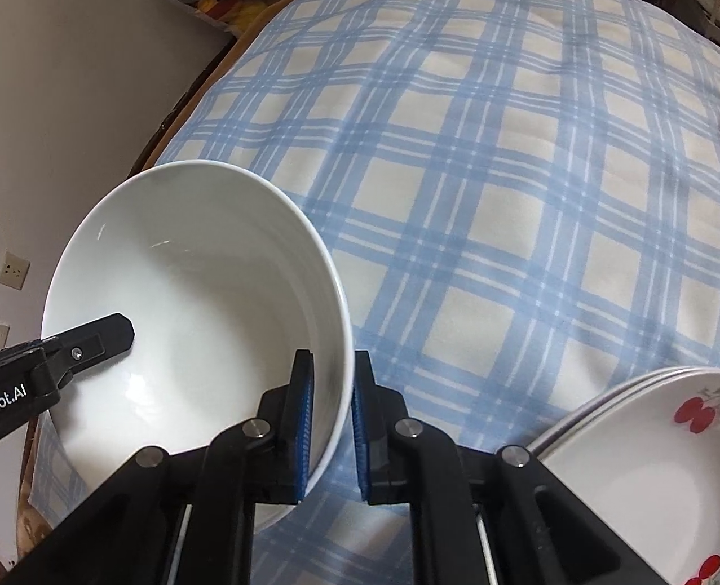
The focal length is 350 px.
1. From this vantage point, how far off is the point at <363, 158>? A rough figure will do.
17 cm
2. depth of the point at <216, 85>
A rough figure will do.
26 cm
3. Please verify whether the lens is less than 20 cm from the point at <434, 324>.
yep
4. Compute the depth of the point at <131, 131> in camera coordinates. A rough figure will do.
76 cm
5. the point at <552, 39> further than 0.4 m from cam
nope
